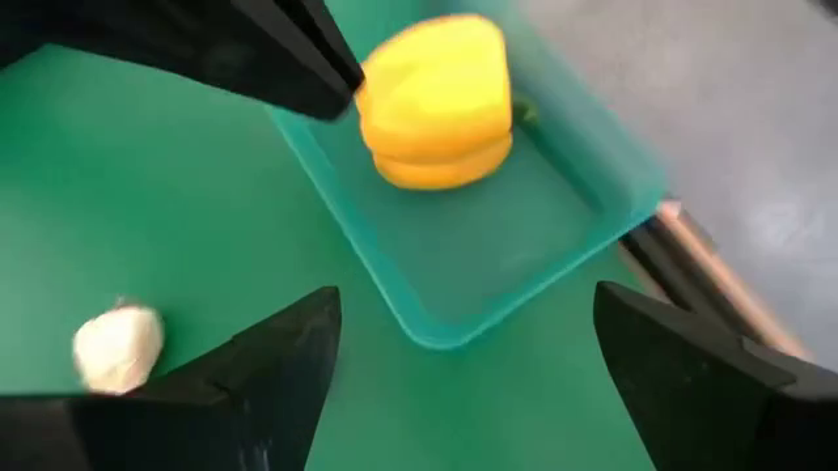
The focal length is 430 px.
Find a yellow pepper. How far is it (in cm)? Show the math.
Position in the image: (439, 106)
Endpoints: (359, 114), (511, 93)
Span in pixels = √((511 − 359)² + (114 − 93)²) = 153 px
Actual span ≈ 7.4 cm
Distance from the camera = focal length × actual span / span in pixels = 430 × 7.4 / 153 = 20.8 cm
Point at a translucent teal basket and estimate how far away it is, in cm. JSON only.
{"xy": [525, 224], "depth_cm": 25.1}
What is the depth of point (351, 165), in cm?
27.5
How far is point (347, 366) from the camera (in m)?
0.24
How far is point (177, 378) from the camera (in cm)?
6.2
